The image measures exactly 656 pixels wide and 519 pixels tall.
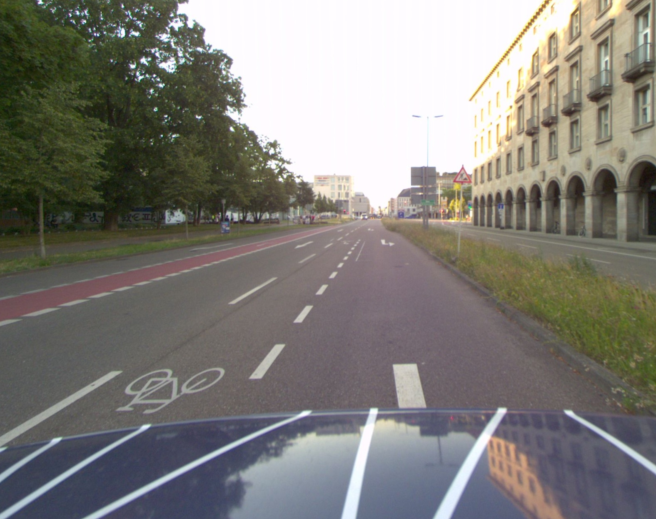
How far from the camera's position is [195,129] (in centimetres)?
2776

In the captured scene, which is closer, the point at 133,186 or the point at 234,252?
the point at 234,252

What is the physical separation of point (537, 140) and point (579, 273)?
3021 cm

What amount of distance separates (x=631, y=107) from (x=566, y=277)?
18705 mm

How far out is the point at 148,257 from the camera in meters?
18.1

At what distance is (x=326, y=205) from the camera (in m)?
79.8

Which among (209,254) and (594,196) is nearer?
(209,254)

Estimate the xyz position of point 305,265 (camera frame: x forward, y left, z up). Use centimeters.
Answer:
(1339, 69, -15)

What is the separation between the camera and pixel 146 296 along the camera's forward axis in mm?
9029

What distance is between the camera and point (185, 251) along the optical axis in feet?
67.9

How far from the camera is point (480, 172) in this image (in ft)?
171

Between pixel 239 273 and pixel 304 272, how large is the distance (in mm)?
1967

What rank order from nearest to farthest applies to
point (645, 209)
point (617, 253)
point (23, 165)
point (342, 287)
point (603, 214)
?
point (342, 287) < point (23, 165) < point (617, 253) < point (645, 209) < point (603, 214)

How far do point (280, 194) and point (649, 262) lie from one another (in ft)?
118

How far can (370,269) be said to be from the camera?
453 inches

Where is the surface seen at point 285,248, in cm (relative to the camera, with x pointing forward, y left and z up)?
(2057, 213, 67)

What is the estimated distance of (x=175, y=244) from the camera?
2447 centimetres

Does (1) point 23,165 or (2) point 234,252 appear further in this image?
(2) point 234,252

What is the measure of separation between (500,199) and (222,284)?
4311cm

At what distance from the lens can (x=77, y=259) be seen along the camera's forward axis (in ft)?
53.7

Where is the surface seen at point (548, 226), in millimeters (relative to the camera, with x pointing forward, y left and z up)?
(30923, -19369, 2792)

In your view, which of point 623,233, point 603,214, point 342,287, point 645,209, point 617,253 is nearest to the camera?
point 342,287

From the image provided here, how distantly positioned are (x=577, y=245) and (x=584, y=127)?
994 centimetres
